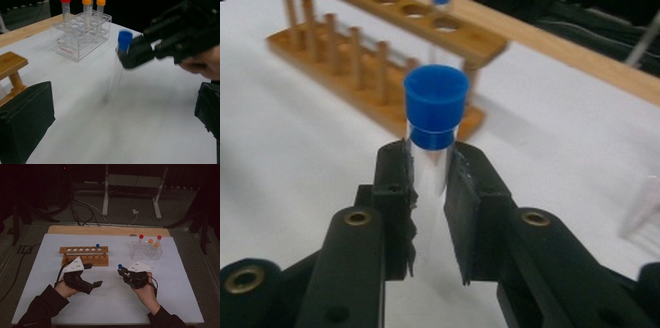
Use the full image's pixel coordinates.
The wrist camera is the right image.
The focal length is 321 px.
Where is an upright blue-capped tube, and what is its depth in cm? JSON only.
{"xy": [435, 108], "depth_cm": 6.2}
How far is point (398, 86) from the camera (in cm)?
29.9
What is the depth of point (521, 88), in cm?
33.1
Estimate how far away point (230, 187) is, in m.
0.235
